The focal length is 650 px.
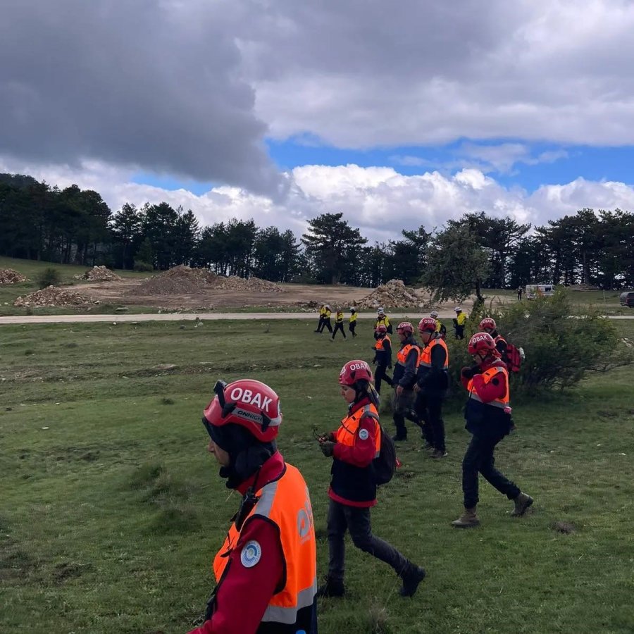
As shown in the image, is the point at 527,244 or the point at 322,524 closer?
the point at 322,524

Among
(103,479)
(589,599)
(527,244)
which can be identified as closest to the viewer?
(589,599)

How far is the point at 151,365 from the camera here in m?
20.7

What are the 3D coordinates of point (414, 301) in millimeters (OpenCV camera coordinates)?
(7000, -1137, 46312)

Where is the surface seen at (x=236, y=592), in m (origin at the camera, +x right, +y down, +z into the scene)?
(-0.28, 0.94, 2.21)

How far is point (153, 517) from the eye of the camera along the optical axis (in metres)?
7.53

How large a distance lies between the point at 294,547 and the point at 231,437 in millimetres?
512

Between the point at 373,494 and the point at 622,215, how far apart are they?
6698 cm

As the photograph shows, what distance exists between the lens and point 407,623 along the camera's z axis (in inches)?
189

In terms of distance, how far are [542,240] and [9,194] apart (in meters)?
63.4

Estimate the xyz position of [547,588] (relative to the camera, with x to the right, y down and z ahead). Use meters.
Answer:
(1.86, 2.19, 5.20)

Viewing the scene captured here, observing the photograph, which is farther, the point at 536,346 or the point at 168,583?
the point at 536,346

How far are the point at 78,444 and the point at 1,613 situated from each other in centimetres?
667

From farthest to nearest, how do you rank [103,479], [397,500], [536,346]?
1. [536,346]
2. [103,479]
3. [397,500]

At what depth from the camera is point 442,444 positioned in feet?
33.0

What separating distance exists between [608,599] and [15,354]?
900 inches

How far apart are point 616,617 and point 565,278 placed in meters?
75.6

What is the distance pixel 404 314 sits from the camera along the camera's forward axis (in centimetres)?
3928

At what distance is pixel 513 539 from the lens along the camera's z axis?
6.30m

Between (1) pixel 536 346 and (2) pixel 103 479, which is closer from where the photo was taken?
(2) pixel 103 479

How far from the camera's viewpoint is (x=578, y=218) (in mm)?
69688

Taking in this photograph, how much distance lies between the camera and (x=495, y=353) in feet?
23.2

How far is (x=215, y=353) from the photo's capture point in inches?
901
